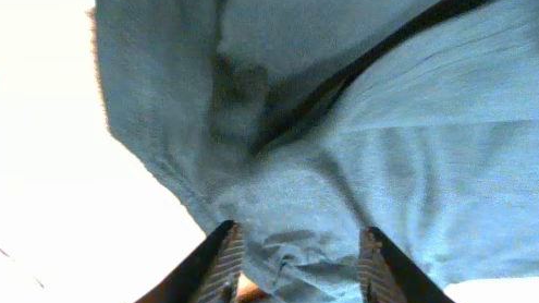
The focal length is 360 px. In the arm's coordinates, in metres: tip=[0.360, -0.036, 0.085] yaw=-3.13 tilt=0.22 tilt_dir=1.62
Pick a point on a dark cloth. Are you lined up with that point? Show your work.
Dark cloth: pixel (374, 71)
Where the gripper would land: (301, 63)
Error right in the picture: about 0.034 m
Error up in the picture: about -0.004 m
Picture right, in the arm's axes = (cos(yaw), sin(yaw)) = (cos(-3.13), sin(-3.13)) = (-1.000, -0.012)
Picture up, in the arm's axes = (-sin(yaw), cos(yaw)) = (0.012, -1.000)
Move = error right * picture right + error up * picture up = 0.034 * (-1.000, -0.012) + (-0.004) * (0.012, -1.000) = (-0.034, 0.004) m
New position = tip + move = (0.360, -0.036) + (-0.034, 0.004) = (0.326, -0.032) m
Length of the move = sqrt((-0.034)^2 + 0.004^2) = 0.034 m
Lined up (within 0.02 m)? 0.034 >= 0.02, so no
